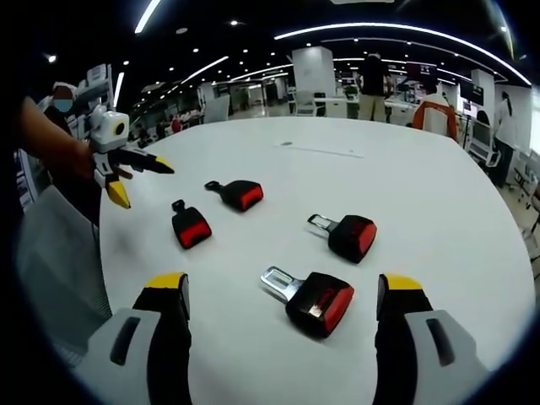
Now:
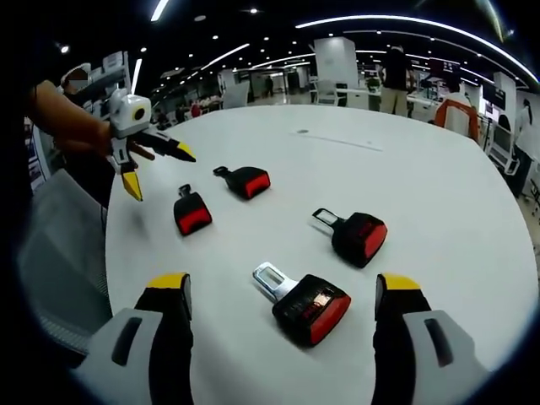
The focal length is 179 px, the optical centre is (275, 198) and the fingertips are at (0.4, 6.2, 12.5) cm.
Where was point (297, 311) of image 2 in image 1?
[309, 305]
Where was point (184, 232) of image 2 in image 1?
[185, 245]
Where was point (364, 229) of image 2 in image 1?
[356, 228]
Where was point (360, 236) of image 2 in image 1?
[353, 234]
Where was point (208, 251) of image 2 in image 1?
[212, 262]
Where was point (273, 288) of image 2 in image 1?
[282, 289]
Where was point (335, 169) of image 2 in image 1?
[322, 177]
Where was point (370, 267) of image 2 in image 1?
[365, 262]
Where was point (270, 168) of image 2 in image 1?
[261, 180]
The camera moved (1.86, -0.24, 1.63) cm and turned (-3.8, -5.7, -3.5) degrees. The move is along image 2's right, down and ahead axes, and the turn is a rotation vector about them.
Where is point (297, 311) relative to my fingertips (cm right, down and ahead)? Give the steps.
Match in image 1: (309, 305)
Lens distortion: noticeable, but triangulation still works here
Corrected for the turn = (309, 305) rotated by (3.8, 5.7, 3.5) degrees = (320, 294)
Parallax in x = 320 - 297 = 23 px
Pixels from centre = 320 - 275 = 45 px
Depth = (focal length * move right - pixels from centre * move ahead) / parallax = (179 * 1.86 - 45 * 1.63) / 23 = (332.94 - 73.35) / 23 = 259.59 / 23 = 11.3 cm
Right of the camera: about 1.6 cm
Down from the camera: about 8.4 cm
Offset = (right, down, depth) - fingertips = (1.6, 8.4, 11.3) - (0.4, 6.2, 12.5) = (1.2, 2.2, -1.2) cm
Between the fingers? no
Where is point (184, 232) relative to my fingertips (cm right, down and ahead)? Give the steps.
Match in image 1: (185, 245)
Lens distortion: noticeable, but triangulation still works here
Corrected for the turn = (185, 245) rotated by (3.8, 5.7, 3.5) degrees = (205, 226)
Parallax in x = 205 - 184 = 21 px
Pixels from centre = 205 - 275 = -70 px
Depth = (focal length * move right - pixels from centre * move ahead) / parallax = (179 * 1.86 - (-70) * 1.63) / 21 = (332.94 - (-114.1)) / 21 = 447.04 / 21 = 21.3 cm
Right of the camera: about -12.1 cm
Down from the camera: about 4.5 cm
Offset = (right, down, depth) - fingertips = (-12.1, 4.5, 21.3) - (0.4, 6.2, 12.5) = (-12.5, -1.7, 8.8) cm
Between the fingers? no
